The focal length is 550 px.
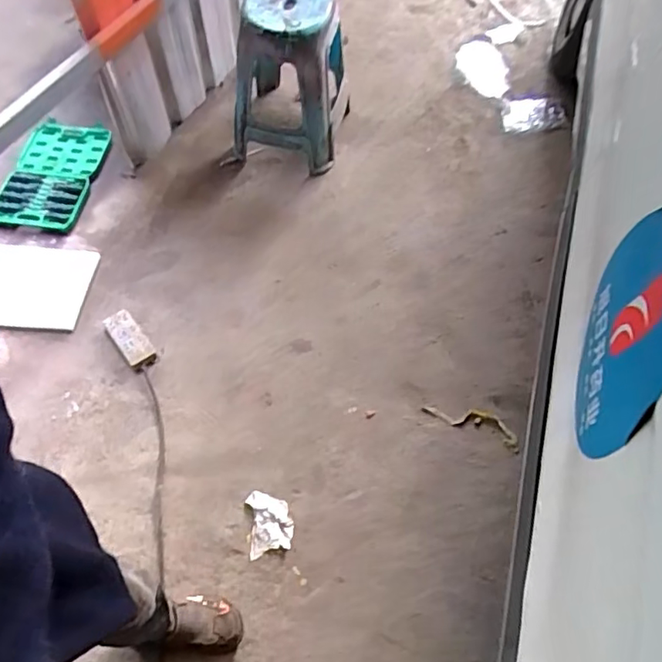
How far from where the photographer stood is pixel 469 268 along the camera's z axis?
1.812 meters

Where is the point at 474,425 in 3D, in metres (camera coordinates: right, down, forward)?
(0.388, 0.256, 1.498)

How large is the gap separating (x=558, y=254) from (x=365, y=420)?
0.665m

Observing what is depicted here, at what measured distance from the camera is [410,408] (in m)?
1.526

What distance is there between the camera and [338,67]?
7.282ft

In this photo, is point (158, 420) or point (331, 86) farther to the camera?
point (331, 86)

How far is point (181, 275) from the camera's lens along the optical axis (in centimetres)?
176.0

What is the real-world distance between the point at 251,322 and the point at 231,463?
0.476 m

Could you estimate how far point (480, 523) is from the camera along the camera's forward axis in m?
1.363

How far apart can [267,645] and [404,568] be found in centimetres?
35.2

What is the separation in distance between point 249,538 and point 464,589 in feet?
1.700

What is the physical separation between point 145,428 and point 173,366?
19.8 cm

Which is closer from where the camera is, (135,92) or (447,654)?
(447,654)

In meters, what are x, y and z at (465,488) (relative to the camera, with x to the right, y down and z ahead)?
(0.342, 0.401, 1.403)

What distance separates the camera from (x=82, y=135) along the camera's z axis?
2034mm

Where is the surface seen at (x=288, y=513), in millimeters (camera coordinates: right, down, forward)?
(-106, 452, 1369)

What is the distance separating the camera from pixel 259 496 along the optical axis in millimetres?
1377

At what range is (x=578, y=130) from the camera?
4.627 ft

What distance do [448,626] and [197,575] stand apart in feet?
1.927

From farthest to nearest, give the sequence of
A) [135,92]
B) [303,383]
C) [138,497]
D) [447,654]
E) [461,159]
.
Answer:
[461,159] → [135,92] → [303,383] → [138,497] → [447,654]

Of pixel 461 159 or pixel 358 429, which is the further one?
pixel 461 159

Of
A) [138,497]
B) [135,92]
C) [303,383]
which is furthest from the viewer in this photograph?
[135,92]

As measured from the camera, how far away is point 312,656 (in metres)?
1.200
